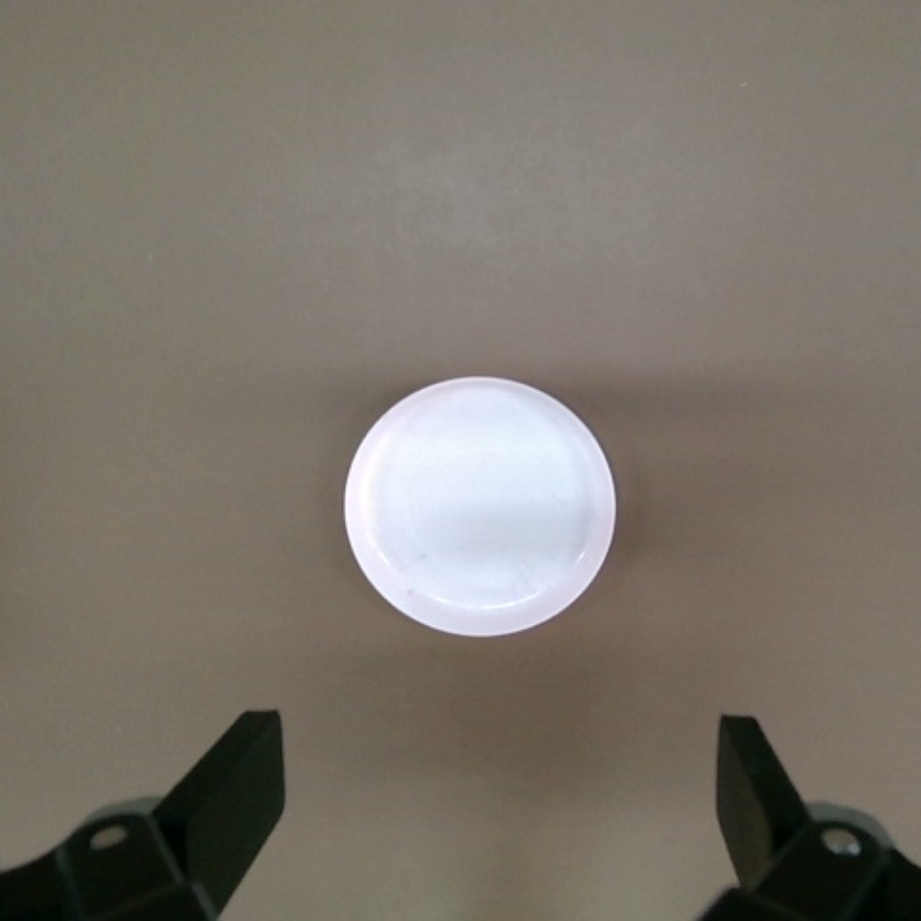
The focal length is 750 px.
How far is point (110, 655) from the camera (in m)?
0.543
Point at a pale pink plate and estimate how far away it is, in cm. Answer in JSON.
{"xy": [482, 507], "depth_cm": 52.7}
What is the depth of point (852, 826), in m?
0.109
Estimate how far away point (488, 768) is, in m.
0.576
